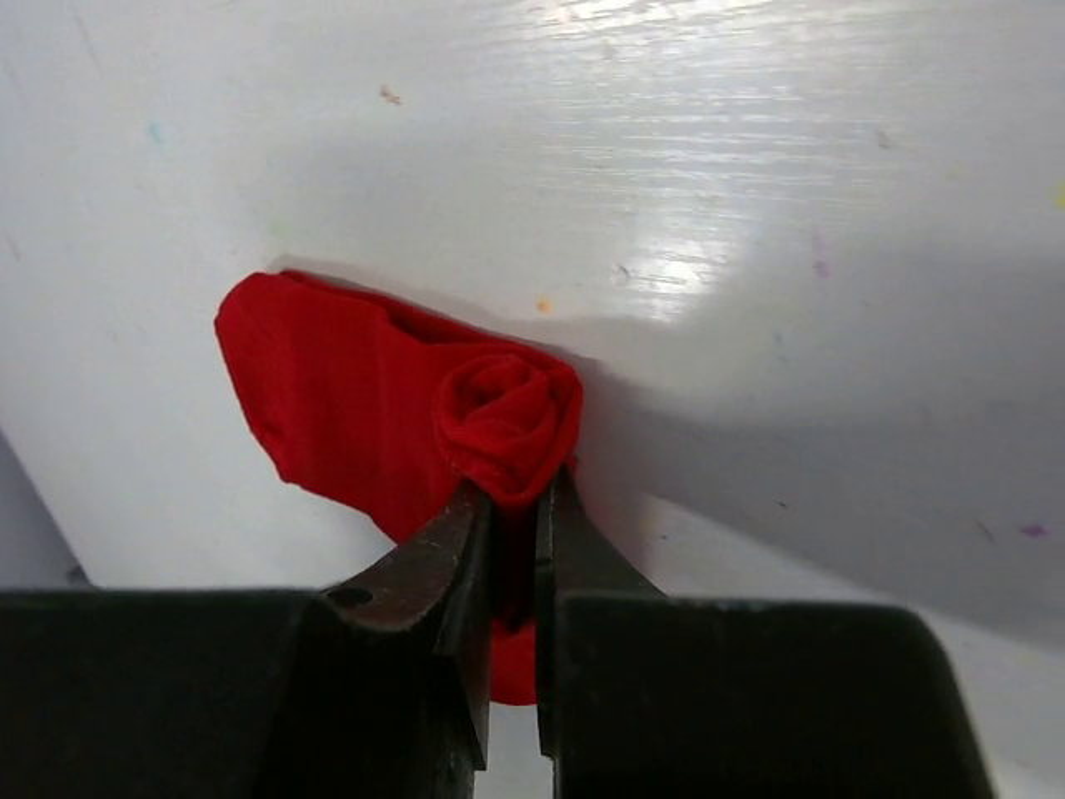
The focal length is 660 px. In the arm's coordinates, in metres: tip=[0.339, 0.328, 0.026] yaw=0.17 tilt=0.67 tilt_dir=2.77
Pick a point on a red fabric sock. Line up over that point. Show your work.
Red fabric sock: at (378, 400)
Where the gripper would land: (557, 447)
Gap right in the picture ≈ -0.052 m
Gap up in the picture ≈ 0.001 m
Picture right, in the arm's axes = (cos(yaw), sin(yaw)) = (cos(0.17), sin(0.17)) = (0.986, 0.169)
Picture up, in the arm's axes = (-sin(yaw), cos(yaw)) = (-0.169, 0.986)
Move = gap right · picture right + gap up · picture up = -0.052 · (0.986, 0.169) + 0.001 · (-0.169, 0.986) = (-0.051, -0.008) m
Goal = tip + move = (0.339, 0.328) + (-0.051, -0.008) = (0.288, 0.320) m
Distance to move = √((-0.051)² + (-0.008)²) = 0.052 m
Lined up already (within 0.02 m)? 0.052 ≥ 0.02, so no
